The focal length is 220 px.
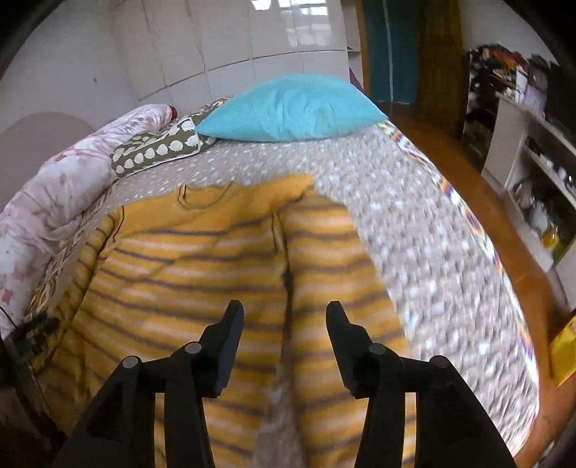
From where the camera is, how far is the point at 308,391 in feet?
0.48

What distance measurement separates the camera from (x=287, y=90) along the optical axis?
0.41m

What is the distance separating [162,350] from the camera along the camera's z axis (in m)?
0.19

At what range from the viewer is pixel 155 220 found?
0.35 metres

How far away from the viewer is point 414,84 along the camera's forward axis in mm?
2032

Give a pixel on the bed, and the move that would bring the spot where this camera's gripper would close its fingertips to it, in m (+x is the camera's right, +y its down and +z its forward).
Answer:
(425,230), offset (0.183, -0.057, 0.119)

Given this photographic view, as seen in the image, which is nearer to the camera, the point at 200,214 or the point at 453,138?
the point at 200,214

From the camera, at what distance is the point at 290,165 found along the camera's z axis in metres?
0.40

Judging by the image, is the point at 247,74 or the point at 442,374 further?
the point at 247,74

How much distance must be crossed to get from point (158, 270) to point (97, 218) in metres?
0.41

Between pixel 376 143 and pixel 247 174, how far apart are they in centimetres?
28.9

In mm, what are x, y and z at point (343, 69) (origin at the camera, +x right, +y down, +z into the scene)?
(537, -1614, 1490)

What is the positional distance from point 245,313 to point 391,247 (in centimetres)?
18.1

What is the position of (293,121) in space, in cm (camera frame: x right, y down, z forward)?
(1.7, -25.7, 40.5)

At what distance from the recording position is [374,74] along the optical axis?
80.02 inches

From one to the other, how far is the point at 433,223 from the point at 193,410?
12.60 inches

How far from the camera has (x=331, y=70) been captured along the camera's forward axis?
4.937ft

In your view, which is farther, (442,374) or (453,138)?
(453,138)
